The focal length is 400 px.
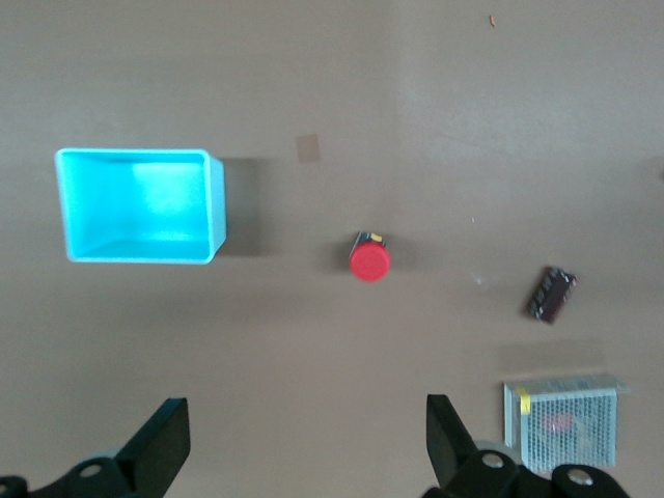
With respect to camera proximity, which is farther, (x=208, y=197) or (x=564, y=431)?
(x=564, y=431)

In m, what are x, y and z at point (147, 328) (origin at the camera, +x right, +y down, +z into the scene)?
(-0.226, 0.090, 0.483)

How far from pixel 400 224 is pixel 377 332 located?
0.132 meters

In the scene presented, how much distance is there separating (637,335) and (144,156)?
1.926ft

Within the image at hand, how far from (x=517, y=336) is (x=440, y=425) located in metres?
0.397

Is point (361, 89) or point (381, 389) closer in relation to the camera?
point (361, 89)

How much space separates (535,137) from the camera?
43.2 cm

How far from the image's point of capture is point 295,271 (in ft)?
1.530

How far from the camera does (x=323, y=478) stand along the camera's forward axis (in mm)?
521

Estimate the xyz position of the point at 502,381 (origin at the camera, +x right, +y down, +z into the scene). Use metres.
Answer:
(0.205, 0.156, 0.490)

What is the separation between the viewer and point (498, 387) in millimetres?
491

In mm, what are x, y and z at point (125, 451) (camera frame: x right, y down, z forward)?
(-61, 57, 115)

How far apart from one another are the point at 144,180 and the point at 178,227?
0.064 metres

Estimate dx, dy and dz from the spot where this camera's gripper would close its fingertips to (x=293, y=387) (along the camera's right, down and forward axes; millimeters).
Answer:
(-42, 103, 331)

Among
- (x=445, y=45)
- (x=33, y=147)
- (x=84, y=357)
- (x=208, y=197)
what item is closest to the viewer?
(x=208, y=197)

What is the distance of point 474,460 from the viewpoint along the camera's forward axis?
0.350ft

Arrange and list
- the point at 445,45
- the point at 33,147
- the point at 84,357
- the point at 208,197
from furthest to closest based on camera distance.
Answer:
the point at 84,357 → the point at 33,147 → the point at 445,45 → the point at 208,197

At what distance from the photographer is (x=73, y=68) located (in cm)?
42.5

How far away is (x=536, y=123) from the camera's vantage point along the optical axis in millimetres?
429

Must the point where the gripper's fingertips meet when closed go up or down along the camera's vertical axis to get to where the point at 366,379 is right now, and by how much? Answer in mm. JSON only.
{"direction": "down", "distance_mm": 92}

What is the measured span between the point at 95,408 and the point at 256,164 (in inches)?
14.59

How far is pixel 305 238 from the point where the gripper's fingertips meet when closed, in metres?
0.306

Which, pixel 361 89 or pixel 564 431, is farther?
pixel 564 431

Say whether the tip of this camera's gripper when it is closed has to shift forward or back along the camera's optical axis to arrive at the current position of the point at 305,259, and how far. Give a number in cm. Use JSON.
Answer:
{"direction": "forward", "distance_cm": 29.9}

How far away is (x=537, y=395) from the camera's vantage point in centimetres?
45.7

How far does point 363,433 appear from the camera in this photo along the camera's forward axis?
50.7 cm

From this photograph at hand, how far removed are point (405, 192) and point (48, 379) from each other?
0.493 m
